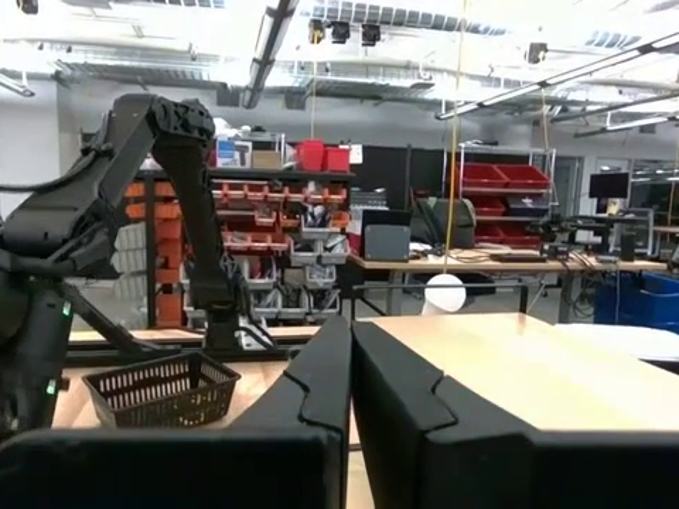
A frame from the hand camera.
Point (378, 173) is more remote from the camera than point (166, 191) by 1.8 m.
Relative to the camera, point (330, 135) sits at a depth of 4.4 m.
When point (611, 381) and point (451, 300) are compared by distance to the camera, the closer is point (611, 381).
